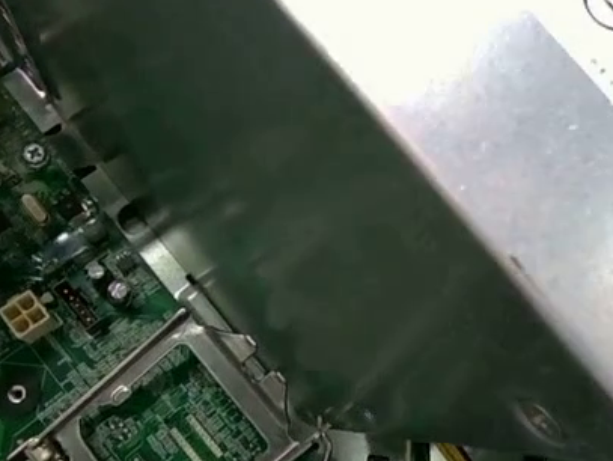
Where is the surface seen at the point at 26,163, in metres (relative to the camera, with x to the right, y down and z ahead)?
(-0.085, -0.020, 0.185)

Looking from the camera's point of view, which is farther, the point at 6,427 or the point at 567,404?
the point at 6,427

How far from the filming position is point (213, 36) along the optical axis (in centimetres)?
6.5

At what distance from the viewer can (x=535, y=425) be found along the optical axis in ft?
0.194

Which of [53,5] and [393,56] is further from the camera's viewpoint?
[53,5]

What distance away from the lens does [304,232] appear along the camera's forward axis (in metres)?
0.079

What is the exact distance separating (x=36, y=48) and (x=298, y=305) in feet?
0.341

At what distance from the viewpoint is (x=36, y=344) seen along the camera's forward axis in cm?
17.1

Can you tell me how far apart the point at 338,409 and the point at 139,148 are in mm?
74

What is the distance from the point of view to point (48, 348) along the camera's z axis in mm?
171

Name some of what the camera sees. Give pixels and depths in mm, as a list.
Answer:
- grey power box (479, 192): 48 mm

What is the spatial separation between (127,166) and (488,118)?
0.420 feet

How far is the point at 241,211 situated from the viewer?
99mm

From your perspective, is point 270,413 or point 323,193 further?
point 270,413

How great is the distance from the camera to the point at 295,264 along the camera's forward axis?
0.092 metres

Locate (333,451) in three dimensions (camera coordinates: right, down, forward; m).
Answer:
(0.009, 0.069, 0.184)

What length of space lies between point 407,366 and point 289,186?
29 millimetres

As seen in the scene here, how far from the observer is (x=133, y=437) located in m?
0.168
